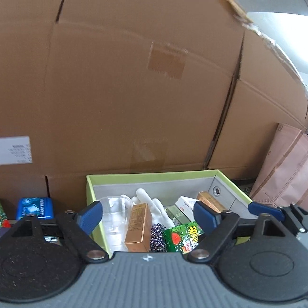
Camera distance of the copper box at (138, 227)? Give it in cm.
22.0 cm

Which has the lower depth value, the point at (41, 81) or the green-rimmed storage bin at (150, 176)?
the point at (41, 81)

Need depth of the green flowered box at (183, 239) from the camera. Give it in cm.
22.3 cm

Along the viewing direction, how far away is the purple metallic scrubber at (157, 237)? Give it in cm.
23.3 cm

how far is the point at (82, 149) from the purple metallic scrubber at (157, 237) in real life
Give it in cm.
16.6 cm

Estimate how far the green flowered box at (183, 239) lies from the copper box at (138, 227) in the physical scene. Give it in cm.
6.6 cm

